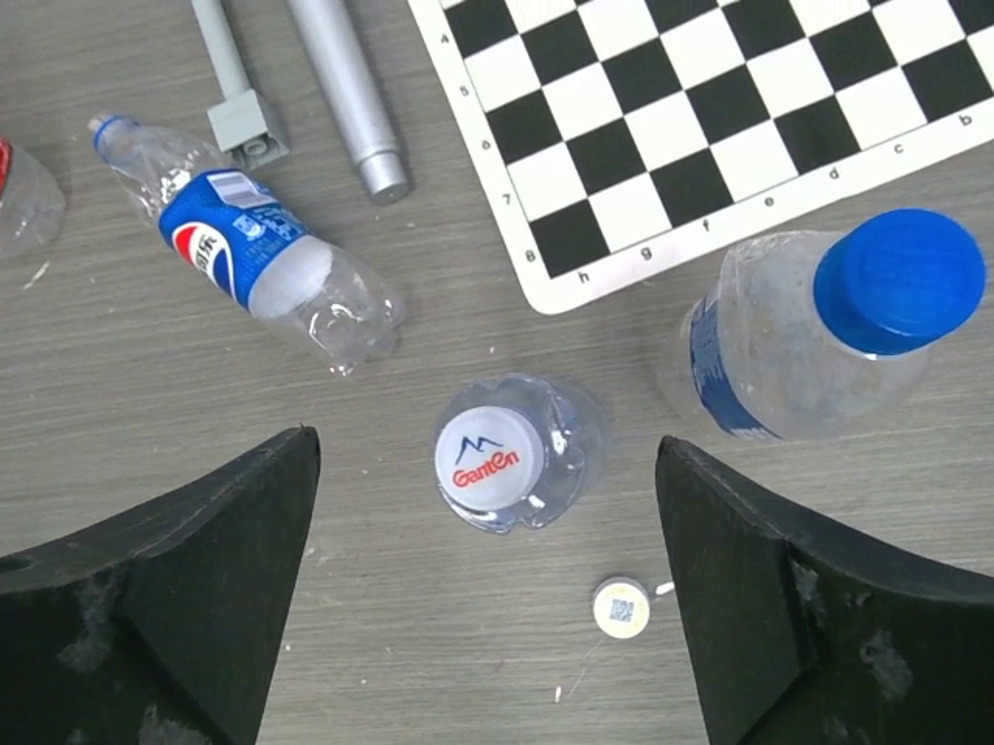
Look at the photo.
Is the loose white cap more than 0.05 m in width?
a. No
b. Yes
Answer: a
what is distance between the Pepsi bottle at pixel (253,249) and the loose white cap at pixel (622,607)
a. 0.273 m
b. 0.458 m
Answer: a
